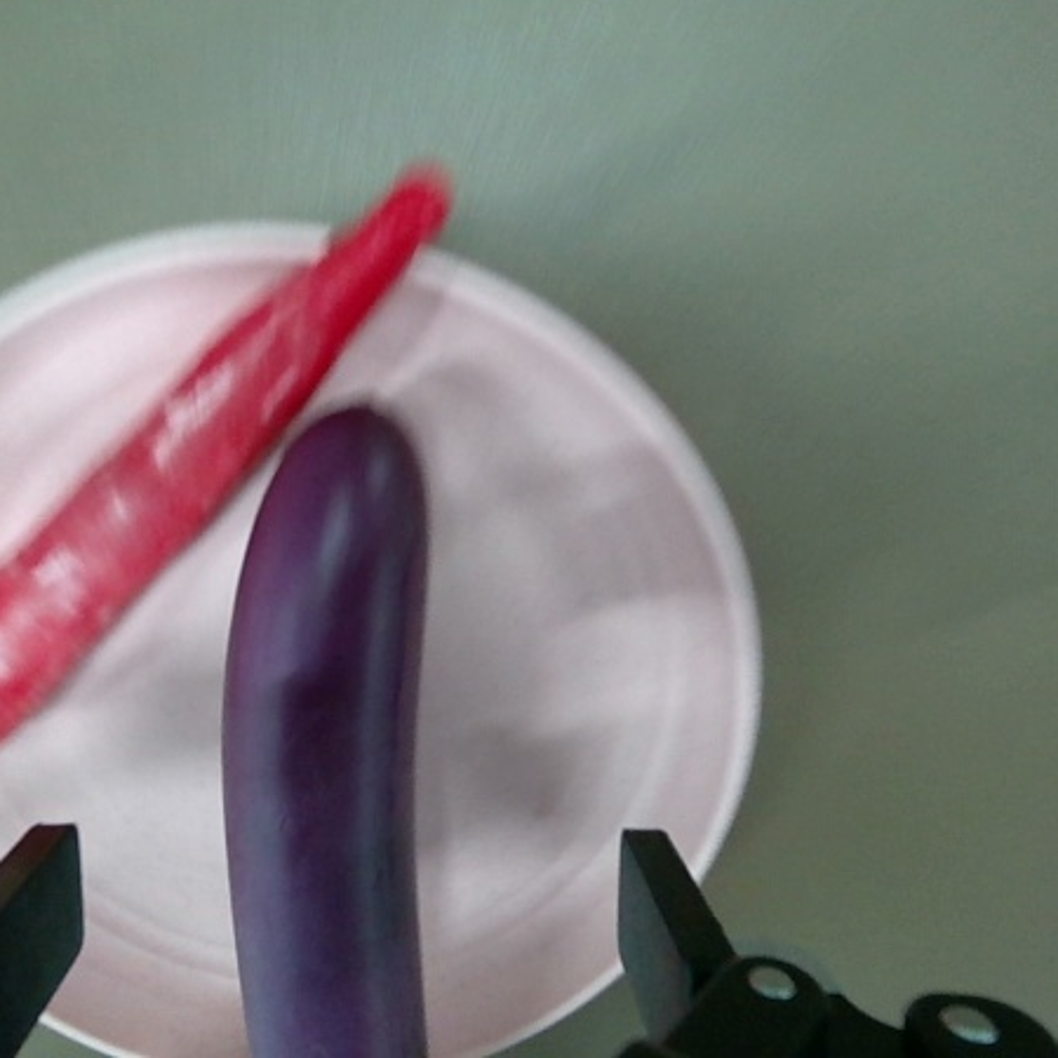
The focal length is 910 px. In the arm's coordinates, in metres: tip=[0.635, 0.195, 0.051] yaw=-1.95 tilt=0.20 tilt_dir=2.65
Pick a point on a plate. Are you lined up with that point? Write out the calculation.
Plate: pixel (596, 541)
Going straight down, the gripper lands at: (357, 825)
Error right in the picture: about 0.050 m
Error up in the picture: about 0.042 m
Picture right, in the arm's axes = (cos(yaw), sin(yaw)) = (cos(-1.95), sin(-1.95)) = (-0.370, -0.929)
Picture up, in the arm's axes = (-sin(yaw), cos(yaw)) = (0.929, -0.370)
Move = error right * picture right + error up * picture up = 0.050 * (-0.370, -0.929) + 0.042 * (0.929, -0.370) = (0.021, -0.062) m
New position = tip + move = (0.635, 0.195) + (0.021, -0.062) = (0.656, 0.133) m
Distance to move = sqrt(0.021^2 + (-0.062)^2) = 0.065 m
Lined up (within 0.02 m)? 0.065 >= 0.02, so no
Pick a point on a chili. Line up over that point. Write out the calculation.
Chili: pixel (158, 494)
Going straight down, the gripper lands at: (357, 825)
Error right in the picture: about -0.039 m
Error up in the picture: about 0.059 m
Picture right, in the arm's axes = (cos(yaw), sin(yaw)) = (cos(-1.95), sin(-1.95)) = (-0.370, -0.929)
Picture up, in the arm's axes = (-sin(yaw), cos(yaw)) = (0.929, -0.370)
Move = error right * picture right + error up * picture up = -0.039 * (-0.370, -0.929) + 0.059 * (0.929, -0.370) = (0.069, 0.014) m
New position = tip + move = (0.635, 0.195) + (0.069, 0.014) = (0.704, 0.209) m
Distance to move = sqrt(0.069^2 + 0.014^2) = 0.070 m
Already lined up (within 0.02 m)? 0.070 >= 0.02, so no
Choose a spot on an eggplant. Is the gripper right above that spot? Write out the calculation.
Eggplant: pixel (332, 753)
Going straight down, the gripper lands at: (357, 825)
Error right in the picture: about -0.005 m
Error up in the picture: about 0.014 m
Picture right, in the arm's axes = (cos(yaw), sin(yaw)) = (cos(-1.95), sin(-1.95)) = (-0.370, -0.929)
Picture up, in the arm's axes = (-sin(yaw), cos(yaw)) = (0.929, -0.370)
Move = error right * picture right + error up * picture up = -0.005 * (-0.370, -0.929) + 0.014 * (0.929, -0.370) = (0.015, -0.001) m
New position = tip + move = (0.635, 0.195) + (0.015, -0.001) = (0.650, 0.194) m
Distance to move = sqrt(0.015^2 + (-0.001)^2) = 0.015 m
Lined up (within 0.02 m)? 0.015 < 0.02, so yes
